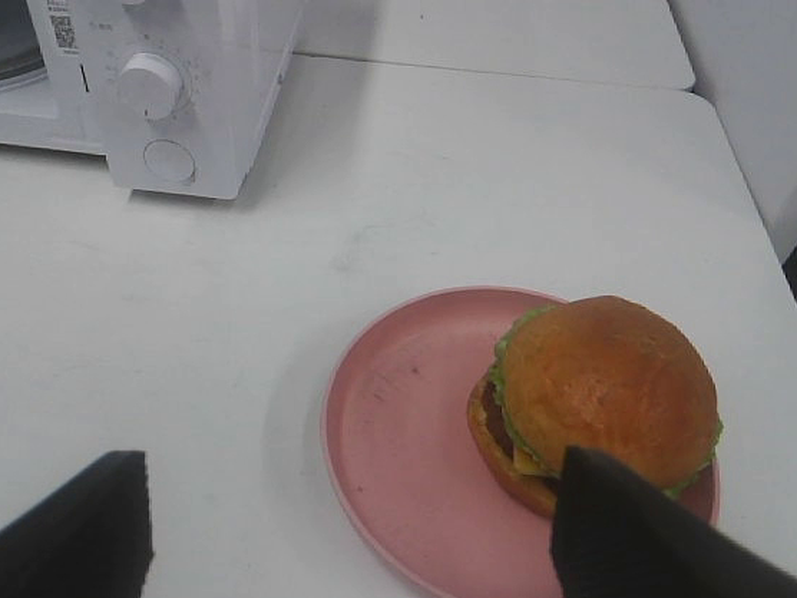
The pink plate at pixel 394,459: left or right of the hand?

Right.

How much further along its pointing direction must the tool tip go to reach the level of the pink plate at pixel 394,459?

About 24.1 cm.

